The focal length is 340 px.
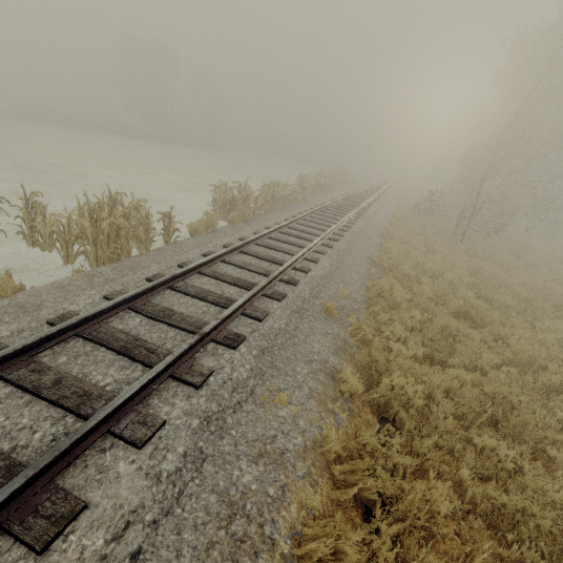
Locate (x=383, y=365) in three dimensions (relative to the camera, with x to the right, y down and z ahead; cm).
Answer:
(180, 146, 589)

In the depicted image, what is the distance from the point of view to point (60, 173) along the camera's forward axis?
56.8ft

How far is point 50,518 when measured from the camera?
2698mm

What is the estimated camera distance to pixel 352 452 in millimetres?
4422

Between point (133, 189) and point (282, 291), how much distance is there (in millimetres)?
13637

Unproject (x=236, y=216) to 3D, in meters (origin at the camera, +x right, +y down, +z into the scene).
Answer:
(-1.62, -2.39, 12.31)

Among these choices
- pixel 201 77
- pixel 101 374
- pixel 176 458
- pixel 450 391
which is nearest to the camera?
pixel 176 458

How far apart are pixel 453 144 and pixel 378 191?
3213 centimetres

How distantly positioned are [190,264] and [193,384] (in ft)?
12.8

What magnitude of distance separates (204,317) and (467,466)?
4.48 meters

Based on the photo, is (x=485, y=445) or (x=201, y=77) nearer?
(x=485, y=445)

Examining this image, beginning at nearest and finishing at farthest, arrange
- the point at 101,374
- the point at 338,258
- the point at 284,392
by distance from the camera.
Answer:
the point at 101,374
the point at 284,392
the point at 338,258

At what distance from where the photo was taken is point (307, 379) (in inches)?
200

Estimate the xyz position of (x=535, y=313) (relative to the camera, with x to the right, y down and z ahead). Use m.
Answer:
(7.90, 0.98, 10.27)

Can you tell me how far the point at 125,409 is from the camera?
372 cm

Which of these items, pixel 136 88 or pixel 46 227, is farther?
pixel 136 88

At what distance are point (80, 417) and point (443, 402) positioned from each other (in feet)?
17.0

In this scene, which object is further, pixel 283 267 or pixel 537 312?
pixel 537 312

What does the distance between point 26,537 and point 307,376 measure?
3.46 metres

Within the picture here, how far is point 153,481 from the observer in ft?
10.4

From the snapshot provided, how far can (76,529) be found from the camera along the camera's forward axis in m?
2.71

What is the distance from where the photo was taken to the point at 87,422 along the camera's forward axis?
3.31m
